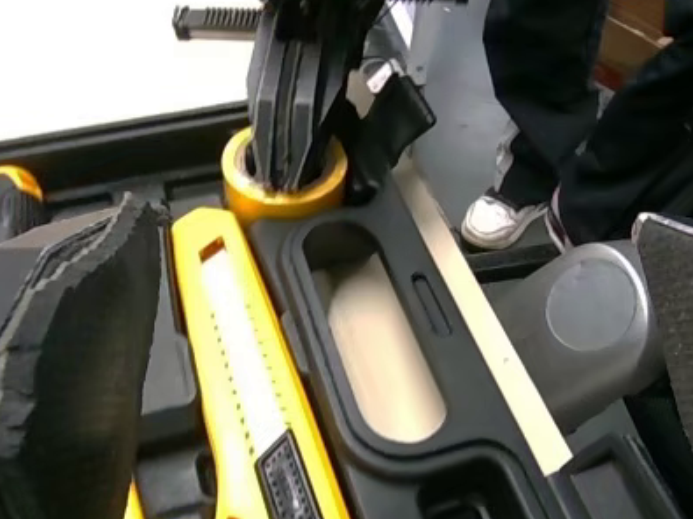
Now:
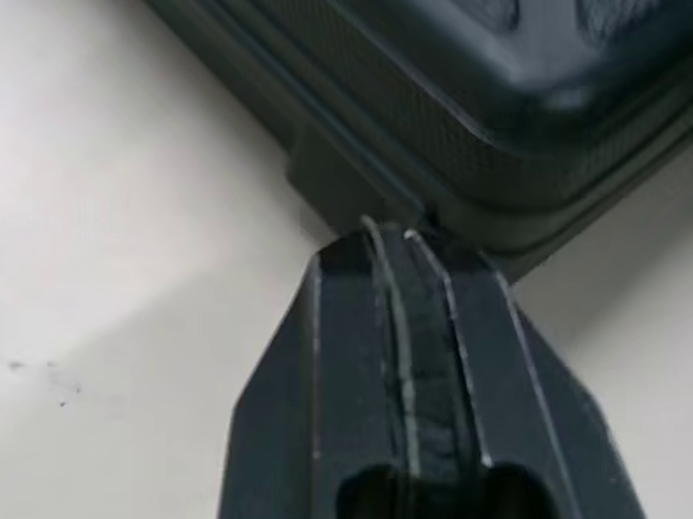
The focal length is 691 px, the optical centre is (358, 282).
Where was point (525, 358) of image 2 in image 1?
on the gripper
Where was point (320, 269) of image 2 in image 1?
on the gripper
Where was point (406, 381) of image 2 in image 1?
moved
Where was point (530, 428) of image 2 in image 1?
on the gripper
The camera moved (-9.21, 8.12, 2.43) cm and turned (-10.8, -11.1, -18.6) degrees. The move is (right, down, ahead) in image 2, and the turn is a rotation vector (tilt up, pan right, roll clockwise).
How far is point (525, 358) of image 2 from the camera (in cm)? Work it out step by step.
Match in image 1: it moves with the camera, so can't triangulate
Depth by eye ≈ 6.5 cm
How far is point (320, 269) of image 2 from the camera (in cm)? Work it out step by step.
Match in image 1: it moves with the camera, so can't triangulate
Depth by eye ≈ 7.3 cm
